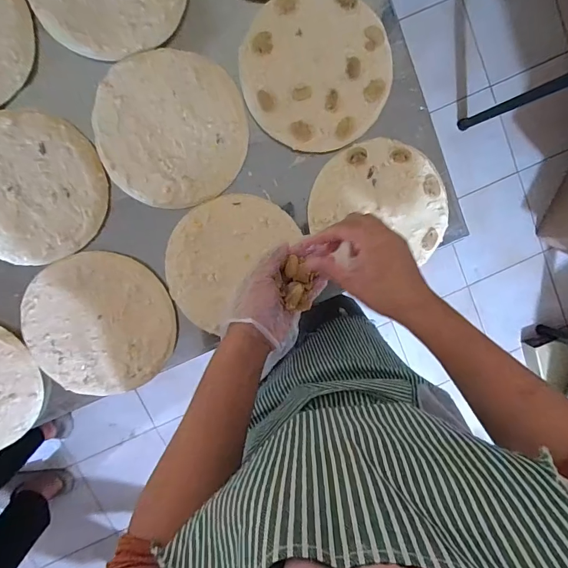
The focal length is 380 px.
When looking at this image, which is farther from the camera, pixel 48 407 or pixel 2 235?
pixel 48 407

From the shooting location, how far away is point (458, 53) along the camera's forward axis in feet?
4.016

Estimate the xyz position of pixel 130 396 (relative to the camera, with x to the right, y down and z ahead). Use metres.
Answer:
(-0.521, 0.383, 1.317)

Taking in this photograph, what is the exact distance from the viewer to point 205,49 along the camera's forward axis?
541mm

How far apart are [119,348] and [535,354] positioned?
1.384m

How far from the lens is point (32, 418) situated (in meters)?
0.571

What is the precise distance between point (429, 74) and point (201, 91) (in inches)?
40.26

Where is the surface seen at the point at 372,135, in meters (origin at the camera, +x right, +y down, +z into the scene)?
(0.127, -0.213, 0.538)

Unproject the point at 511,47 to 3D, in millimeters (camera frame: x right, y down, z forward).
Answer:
(751, -780, 1222)

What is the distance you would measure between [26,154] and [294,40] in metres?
0.389

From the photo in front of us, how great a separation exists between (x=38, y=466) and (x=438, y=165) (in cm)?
151.7

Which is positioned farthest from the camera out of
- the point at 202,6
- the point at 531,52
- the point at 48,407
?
the point at 531,52

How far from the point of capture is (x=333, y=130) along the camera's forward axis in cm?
52.8

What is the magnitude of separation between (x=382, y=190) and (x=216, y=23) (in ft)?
1.088

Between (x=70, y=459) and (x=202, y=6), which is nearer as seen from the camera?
(x=202, y=6)

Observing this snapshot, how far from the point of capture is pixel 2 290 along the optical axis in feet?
1.780

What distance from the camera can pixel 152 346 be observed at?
0.562 metres

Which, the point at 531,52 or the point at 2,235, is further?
the point at 531,52

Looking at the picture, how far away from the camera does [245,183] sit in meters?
0.551

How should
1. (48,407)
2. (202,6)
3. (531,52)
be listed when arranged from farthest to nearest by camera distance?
(531,52) → (48,407) → (202,6)

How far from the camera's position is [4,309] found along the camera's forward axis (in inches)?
21.63

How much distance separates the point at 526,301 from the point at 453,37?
0.940 meters

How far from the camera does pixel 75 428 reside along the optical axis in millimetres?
1293
